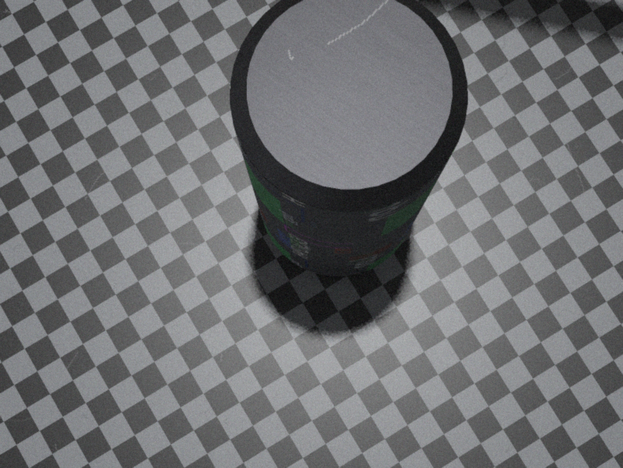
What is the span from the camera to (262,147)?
0.738 feet

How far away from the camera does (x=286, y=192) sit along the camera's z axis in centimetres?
22.6

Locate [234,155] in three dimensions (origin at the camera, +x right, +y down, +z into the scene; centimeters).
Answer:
(-2.7, -2.7, 36.1)

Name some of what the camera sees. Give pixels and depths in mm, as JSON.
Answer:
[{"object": "can", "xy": [346, 125], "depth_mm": 225}]

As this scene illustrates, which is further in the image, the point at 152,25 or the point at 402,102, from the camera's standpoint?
the point at 152,25

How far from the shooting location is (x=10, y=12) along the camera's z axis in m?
0.370

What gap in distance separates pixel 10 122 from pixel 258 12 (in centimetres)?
9.6

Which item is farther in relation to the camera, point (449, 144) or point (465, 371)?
point (465, 371)

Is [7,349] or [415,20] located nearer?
[415,20]

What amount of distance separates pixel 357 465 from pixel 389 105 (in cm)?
15.9

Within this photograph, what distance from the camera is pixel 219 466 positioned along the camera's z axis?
345 millimetres

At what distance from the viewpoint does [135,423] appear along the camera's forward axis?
34.7 cm

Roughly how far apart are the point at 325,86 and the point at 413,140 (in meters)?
0.022

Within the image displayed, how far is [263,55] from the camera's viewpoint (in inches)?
8.95

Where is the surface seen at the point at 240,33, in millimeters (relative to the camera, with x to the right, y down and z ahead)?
(-25, -71, 368)

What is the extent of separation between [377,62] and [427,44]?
0.039 ft

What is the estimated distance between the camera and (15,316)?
353 mm

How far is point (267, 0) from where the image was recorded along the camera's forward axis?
37.0 cm
